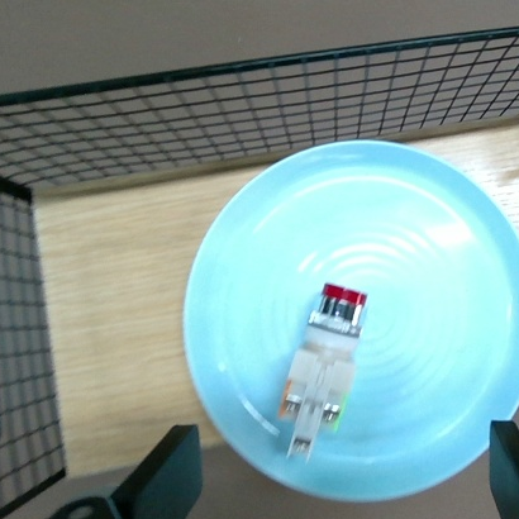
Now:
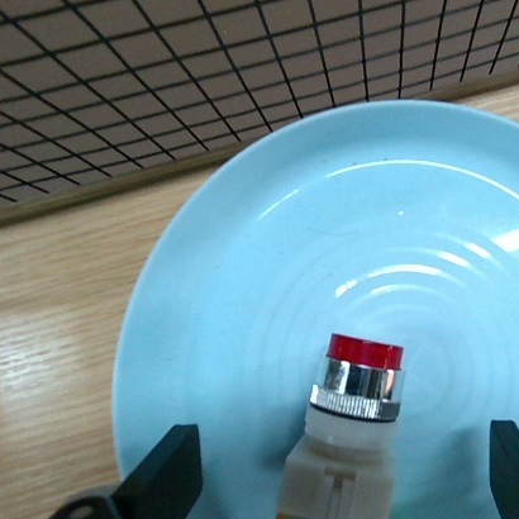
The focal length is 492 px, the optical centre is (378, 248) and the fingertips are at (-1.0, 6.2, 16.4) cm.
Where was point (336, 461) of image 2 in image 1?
[323, 354]
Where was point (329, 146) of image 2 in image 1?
[331, 165]
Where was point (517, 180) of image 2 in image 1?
[449, 198]
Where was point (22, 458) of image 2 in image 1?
[113, 346]
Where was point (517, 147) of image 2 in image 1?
[450, 178]
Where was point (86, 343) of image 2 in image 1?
[158, 276]
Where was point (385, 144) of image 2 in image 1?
[367, 167]
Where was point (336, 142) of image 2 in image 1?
[335, 163]
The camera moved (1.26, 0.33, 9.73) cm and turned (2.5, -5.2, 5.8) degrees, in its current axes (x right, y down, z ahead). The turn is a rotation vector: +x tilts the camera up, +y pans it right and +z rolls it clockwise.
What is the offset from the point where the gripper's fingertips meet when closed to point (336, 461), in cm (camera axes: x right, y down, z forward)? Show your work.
In image 1: (323, 354)
Lens distortion: small
Without the rotation = (323, 354) rotated by (-2.5, 5.2, -5.8) degrees = (380, 379)
Disparity in y = 379 - 461 = -82 px
Pixels from centre = 379 - 248 = 131 px
Depth = (focal length × move down - pixels from centre × move ahead) / disparity = (492 × 0.33 - 131 × 9.73) / (-82) = (162.36 - 1274.63) / (-82) = -1112.27 / (-82) = 13.6 cm
Right of the camera = (x - centre x) × depth / focal length = (336 - 378) × 13.6 / 492 = -1.2 cm
Down from the camera = (y - centre y) × depth / focal length = (461 - 248) × 13.6 / 492 = 5.9 cm
From the fingertips = (right, down, depth) - fingertips = (-1.2, 5.9, 13.6) - (-1.0, 6.2, 16.4) = (-0.2, -0.3, -2.8) cm
Between the fingers? maybe
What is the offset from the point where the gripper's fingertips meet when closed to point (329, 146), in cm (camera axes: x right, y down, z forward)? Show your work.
In image 1: (331, 165)
Lens distortion: small
Without the rotation = (331, 165) rotated by (-2.5, 5.2, -5.8) degrees = (369, 190)
Disparity in y = 190 - 146 = 44 px
Pixels from centre = 190 - 248 = -58 px
Depth = (focal length × move down - pixels from centre × move ahead) / disparity = (492 × 0.33 - (-58) × 9.73) / 44 = (162.36 - (-564.34)) / 44 = 726.7 / 44 = 16.5 cm
Right of the camera = (x - centre x) × depth / focal length = (329 - 378) × 16.5 / 492 = -1.6 cm
Down from the camera = (y - centre y) × depth / focal length = (146 - 248) × 16.5 / 492 = -3.4 cm
From the fingertips = (right, down, depth) - fingertips = (-1.6, -3.4, 16.5) - (-1.0, 6.2, 16.4) = (-0.6, -9.6, 0.1) cm
Between the fingers? no
